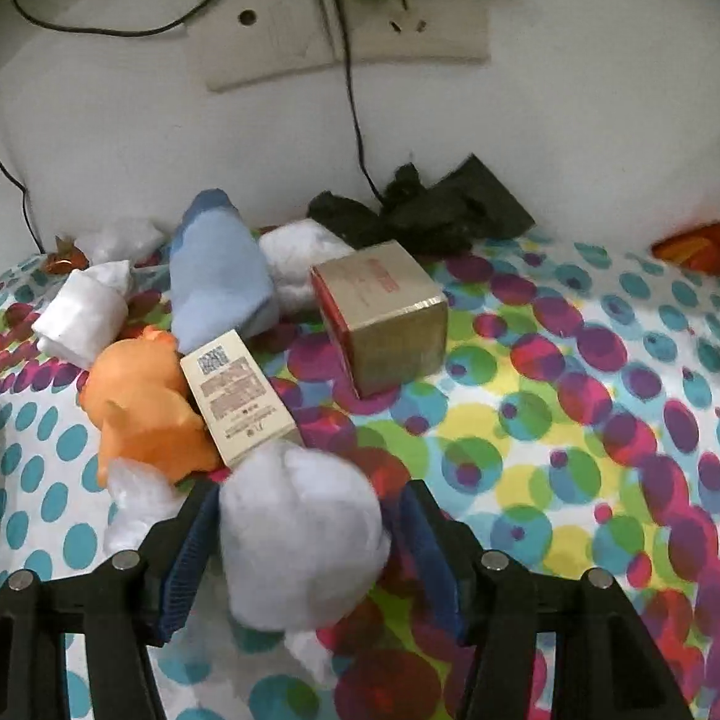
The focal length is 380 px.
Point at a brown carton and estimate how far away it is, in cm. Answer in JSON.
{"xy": [382, 306], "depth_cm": 13.4}
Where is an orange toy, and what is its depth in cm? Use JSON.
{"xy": [135, 390], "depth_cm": 14.5}
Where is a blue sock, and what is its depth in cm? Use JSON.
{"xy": [221, 281], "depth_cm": 17.4}
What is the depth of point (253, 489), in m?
0.11
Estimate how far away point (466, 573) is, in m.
0.07
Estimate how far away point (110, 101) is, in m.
0.20
